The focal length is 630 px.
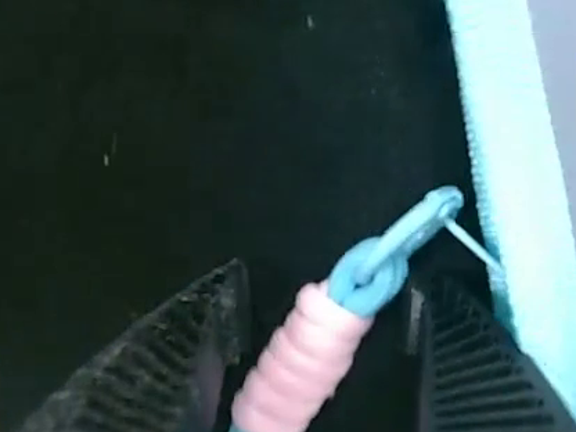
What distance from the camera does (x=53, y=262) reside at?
14.8 centimetres

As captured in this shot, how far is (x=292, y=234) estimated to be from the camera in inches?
5.52

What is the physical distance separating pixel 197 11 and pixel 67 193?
0.166ft

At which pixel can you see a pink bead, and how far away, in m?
(294,364), 0.125 m

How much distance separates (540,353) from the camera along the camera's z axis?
0.366 feet

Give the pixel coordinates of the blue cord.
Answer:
(378,259)

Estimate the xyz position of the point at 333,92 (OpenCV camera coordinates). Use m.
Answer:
(0.009, -0.026, 0.132)

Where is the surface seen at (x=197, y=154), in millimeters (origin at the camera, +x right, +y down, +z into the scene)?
(-20, -14, 138)

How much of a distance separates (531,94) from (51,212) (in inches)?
4.14

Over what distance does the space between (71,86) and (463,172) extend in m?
0.087

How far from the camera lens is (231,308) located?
0.123 metres

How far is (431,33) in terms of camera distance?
127 millimetres

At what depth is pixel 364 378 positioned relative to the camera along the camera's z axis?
144 millimetres

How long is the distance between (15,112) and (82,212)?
26 mm

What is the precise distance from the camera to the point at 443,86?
12.9 cm

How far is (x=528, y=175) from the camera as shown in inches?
4.39
